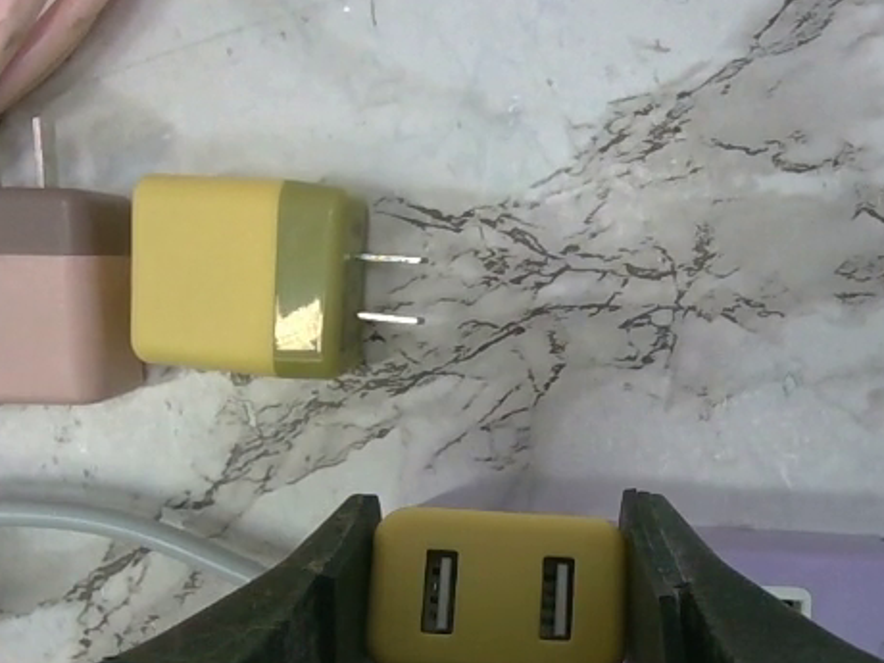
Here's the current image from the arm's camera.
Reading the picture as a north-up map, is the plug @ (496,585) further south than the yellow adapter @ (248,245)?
yes
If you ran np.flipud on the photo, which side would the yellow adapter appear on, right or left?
left
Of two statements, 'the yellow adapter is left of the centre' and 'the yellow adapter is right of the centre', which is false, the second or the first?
the second
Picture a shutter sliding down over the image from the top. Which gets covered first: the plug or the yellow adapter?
the yellow adapter
